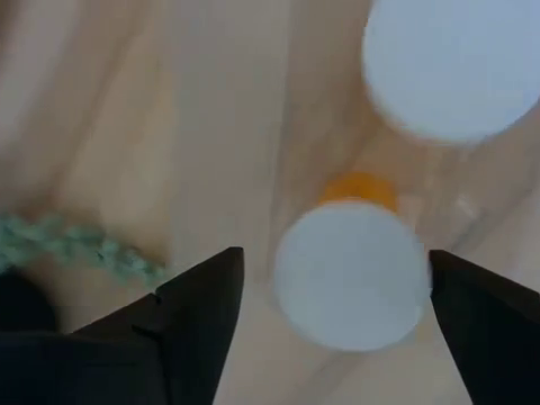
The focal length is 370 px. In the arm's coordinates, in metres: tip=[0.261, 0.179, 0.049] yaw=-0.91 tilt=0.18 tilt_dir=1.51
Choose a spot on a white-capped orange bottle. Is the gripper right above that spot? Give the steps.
White-capped orange bottle: at (350, 273)
Going straight down, the gripper lands at: (343, 269)
Gap right in the picture ≈ 0.003 m
Gap up in the picture ≈ 0.015 m
Picture right, in the arm's axes = (cos(yaw), sin(yaw)) = (cos(-0.91), sin(-0.91)) = (0.614, -0.790)
Picture up, in the arm's axes = (-sin(yaw), cos(yaw)) = (0.790, 0.614)
Move = gap right × picture right + gap up × picture up = 0.003 × (0.614, -0.790) + 0.015 × (0.790, 0.614) = (0.014, 0.007) m
Target = tip + move = (0.261, 0.179) + (0.014, 0.007) = (0.275, 0.186) m
Distance to move = √(0.014² + 0.007²) = 0.016 m
Lined up (within 0.02 m)? 0.016 < 0.02, so yes
